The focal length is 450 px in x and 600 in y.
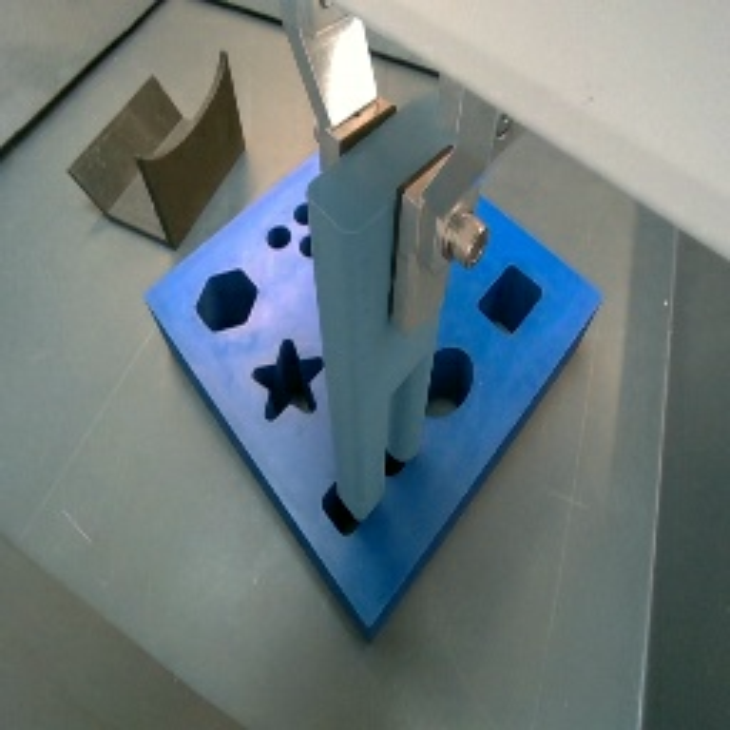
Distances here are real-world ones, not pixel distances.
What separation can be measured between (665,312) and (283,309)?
0.307m

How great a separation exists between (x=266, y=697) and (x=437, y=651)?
10.1 cm

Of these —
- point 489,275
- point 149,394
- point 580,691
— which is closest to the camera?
point 580,691

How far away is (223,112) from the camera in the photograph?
16.21 inches

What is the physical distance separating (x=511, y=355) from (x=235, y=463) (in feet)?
0.644

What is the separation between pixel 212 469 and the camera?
0.314 meters

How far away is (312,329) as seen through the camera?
0.982ft

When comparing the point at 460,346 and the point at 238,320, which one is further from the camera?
the point at 238,320

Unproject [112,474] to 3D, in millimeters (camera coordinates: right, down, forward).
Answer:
(-172, 57, 313)

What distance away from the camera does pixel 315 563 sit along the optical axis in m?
0.272

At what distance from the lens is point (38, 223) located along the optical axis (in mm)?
420

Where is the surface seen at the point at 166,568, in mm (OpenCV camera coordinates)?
(-122, 97, 286)

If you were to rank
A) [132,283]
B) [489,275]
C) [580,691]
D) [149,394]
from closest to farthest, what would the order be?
[580,691]
[489,275]
[149,394]
[132,283]

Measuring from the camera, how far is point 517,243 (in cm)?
32.7

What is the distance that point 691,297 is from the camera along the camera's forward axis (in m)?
0.344

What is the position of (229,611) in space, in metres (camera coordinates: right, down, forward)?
(-0.078, 0.113, 0.275)

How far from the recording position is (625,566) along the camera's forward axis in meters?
0.281

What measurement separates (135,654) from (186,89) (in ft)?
1.448

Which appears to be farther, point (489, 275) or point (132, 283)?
point (132, 283)

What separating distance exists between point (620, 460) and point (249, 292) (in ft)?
0.919

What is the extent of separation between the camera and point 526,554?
285mm

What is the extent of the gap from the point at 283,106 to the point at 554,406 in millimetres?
361

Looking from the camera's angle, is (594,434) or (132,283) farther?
(132,283)
